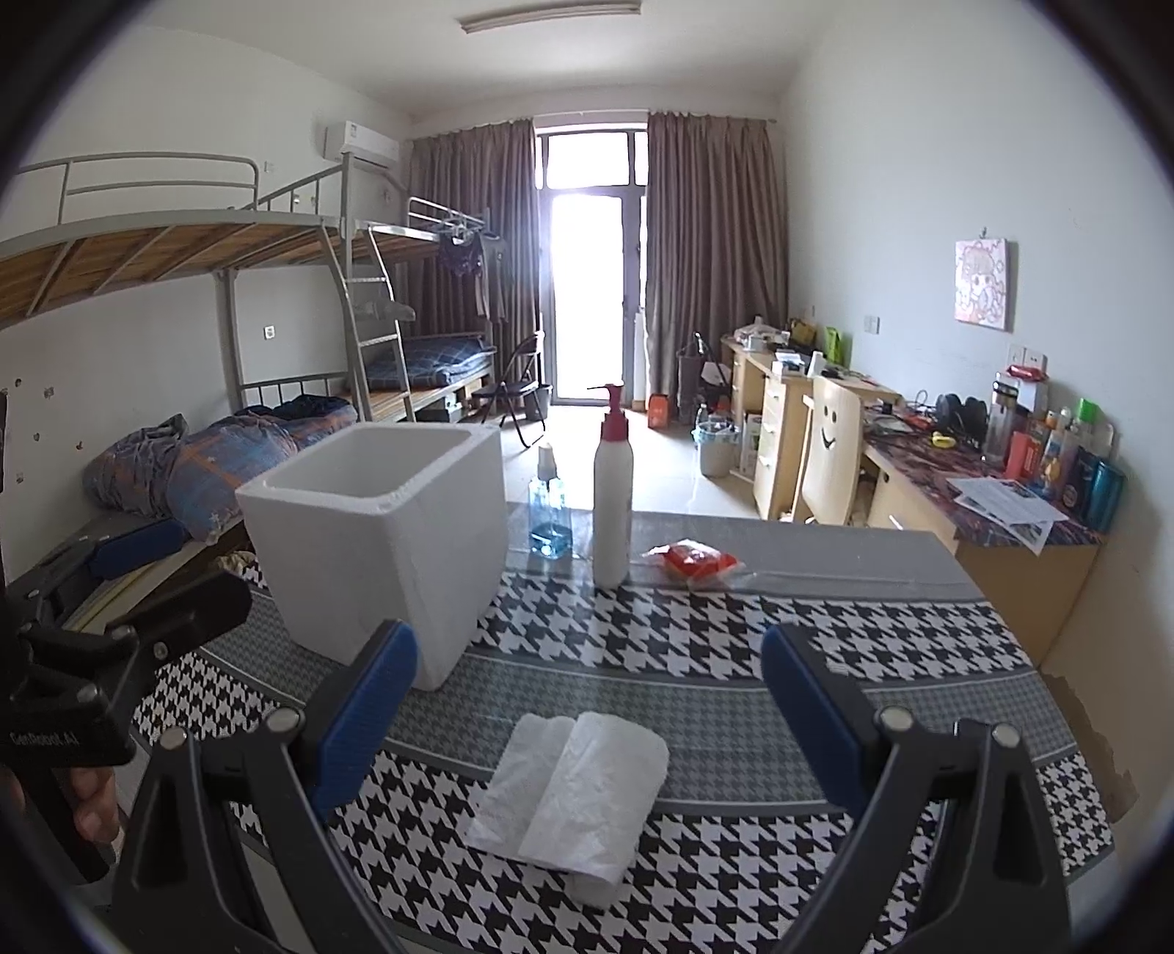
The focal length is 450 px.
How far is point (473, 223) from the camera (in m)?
2.879
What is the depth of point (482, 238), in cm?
289.8
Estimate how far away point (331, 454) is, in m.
0.376
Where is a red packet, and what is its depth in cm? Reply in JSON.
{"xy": [694, 562], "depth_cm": 44.1}
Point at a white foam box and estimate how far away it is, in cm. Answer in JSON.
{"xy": [382, 536], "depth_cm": 24.8}
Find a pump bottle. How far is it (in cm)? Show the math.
Pixel: (613, 500)
Opposite edges: (611, 588), (615, 385)
Size in pixels = √((615 − 611)² + (588 − 385)²) = 203 px
True size ≈ 19.5 cm
Depth = focal length × true size ÷ size in pixels = 450 × 19.5 ÷ 203 = 43.2 cm
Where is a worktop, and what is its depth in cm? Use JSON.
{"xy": [844, 588], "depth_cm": 42.7}
